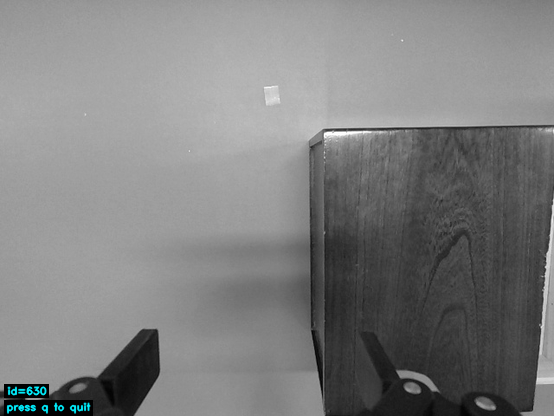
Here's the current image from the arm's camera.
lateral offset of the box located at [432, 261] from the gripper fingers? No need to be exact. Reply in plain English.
Taken left-right from the claw, the box located at [432, 261] is located 183mm right.
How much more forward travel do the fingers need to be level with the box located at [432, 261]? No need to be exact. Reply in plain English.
The axial distance from the jaws to the box located at [432, 261] is 213mm.
